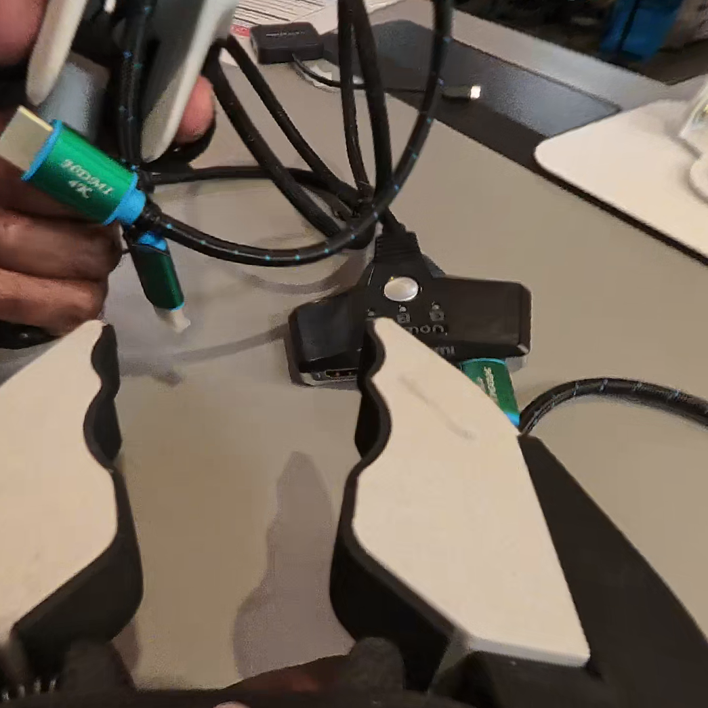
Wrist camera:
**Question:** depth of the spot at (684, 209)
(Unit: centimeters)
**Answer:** 36.0

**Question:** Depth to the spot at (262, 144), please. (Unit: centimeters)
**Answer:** 22.7

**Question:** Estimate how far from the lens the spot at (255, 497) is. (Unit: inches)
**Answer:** 7.9

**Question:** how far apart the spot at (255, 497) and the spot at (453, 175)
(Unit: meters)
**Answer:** 0.262

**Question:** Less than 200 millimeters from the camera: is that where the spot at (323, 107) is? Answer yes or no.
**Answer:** no

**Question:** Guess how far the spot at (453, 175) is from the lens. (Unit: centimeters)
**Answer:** 37.5

